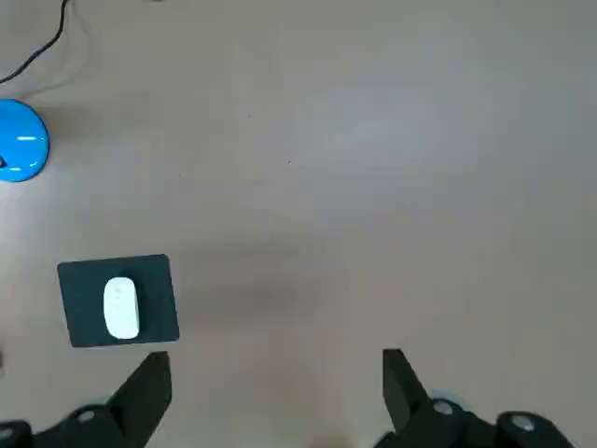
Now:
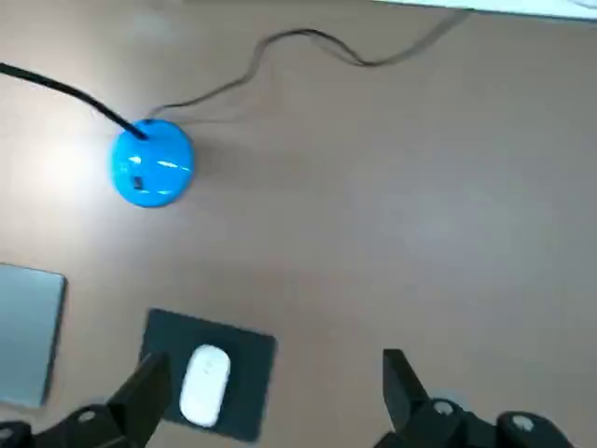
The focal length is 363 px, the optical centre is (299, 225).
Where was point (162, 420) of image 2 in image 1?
[101, 346]
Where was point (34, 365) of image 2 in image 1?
out of view
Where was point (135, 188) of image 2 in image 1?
[2, 166]
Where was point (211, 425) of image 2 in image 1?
[139, 336]
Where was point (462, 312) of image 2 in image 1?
[301, 188]
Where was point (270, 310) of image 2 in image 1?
[153, 234]
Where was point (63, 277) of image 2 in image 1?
out of view
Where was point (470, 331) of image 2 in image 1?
[311, 202]
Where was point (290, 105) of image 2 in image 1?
[110, 54]
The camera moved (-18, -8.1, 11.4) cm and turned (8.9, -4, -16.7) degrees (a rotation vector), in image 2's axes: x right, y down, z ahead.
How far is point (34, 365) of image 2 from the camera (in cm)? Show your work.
Same point in image 1: out of view, so can't triangulate
Depth by eye: about 58.1 cm
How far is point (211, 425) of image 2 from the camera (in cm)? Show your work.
Same point in image 1: (139, 336)
Lens distortion: small
Corrected for the turn = (139, 336) rotated by (-8.9, 4, 16.7) degrees = (127, 346)
Parallax in x = 127 - 211 = -84 px
Pixels from centre = 127 - 299 = -172 px
Depth = (focal length * move right - pixels from centre * move ahead) / parallax = (363 * (-18) - (-172) * 11.4) / (-84) = (-6534 - (-1960.8)) / (-84) = -4573.2 / (-84) = 54.4 cm
